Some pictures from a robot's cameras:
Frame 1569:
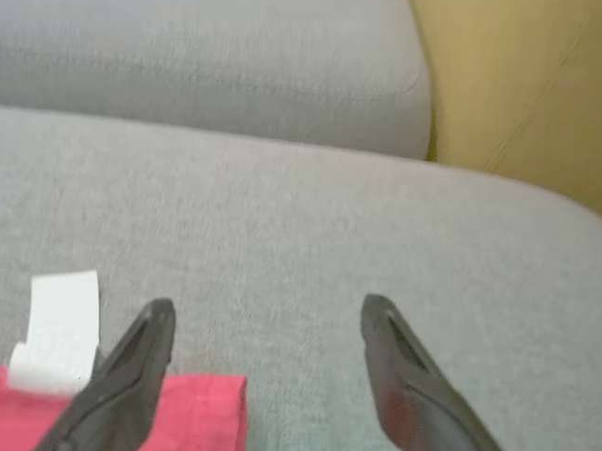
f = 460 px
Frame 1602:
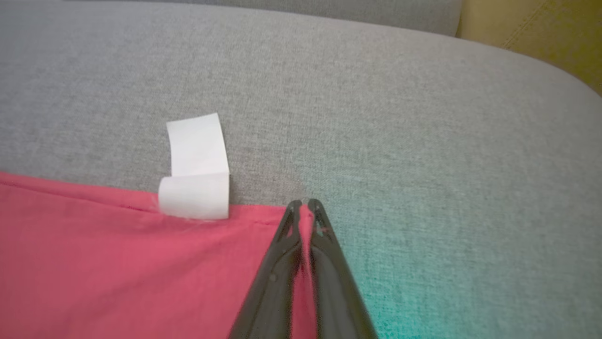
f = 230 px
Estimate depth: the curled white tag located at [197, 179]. 10.2 centimetres.
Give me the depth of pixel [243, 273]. 9.2 centimetres.
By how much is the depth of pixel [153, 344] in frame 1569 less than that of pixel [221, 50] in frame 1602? 5.7 centimetres.
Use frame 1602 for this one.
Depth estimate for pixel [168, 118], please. 11.9 centimetres.
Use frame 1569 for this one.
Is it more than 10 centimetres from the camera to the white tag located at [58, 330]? Yep.
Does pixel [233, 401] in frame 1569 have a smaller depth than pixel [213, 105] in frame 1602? Nope.
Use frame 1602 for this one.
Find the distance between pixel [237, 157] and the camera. 11.3 centimetres.
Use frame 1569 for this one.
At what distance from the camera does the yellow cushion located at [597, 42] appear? 33.5 centimetres.
